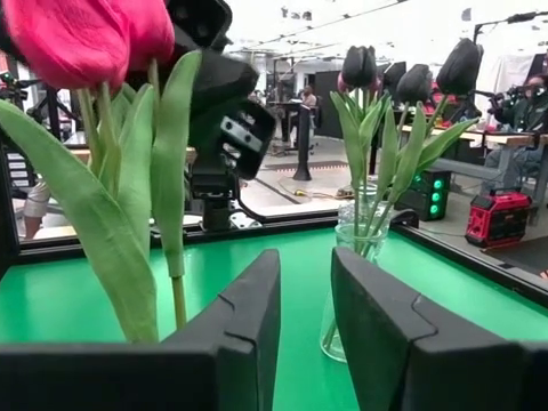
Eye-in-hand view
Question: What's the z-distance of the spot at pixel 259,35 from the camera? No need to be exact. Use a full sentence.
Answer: Along the camera's viewing axis, the spot at pixel 259,35 is 5.3 meters out.

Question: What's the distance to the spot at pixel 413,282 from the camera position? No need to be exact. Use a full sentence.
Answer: Relative to the camera, the spot at pixel 413,282 sits at a depth of 0.6 meters.

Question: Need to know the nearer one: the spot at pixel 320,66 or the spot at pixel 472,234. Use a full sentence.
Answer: Between the spot at pixel 320,66 and the spot at pixel 472,234, the lens is nearest to the spot at pixel 472,234.

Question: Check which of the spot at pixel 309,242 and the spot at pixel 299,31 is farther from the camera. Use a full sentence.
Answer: Looking at the spot at pixel 309,242 and the spot at pixel 299,31, the one further back is the spot at pixel 299,31.

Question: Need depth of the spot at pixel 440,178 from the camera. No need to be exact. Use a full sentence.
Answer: The range from the camera to the spot at pixel 440,178 is 3.5 meters.

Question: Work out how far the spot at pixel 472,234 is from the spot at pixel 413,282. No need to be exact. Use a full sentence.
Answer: From the spot at pixel 472,234 to the spot at pixel 413,282 it is 2.9 meters.

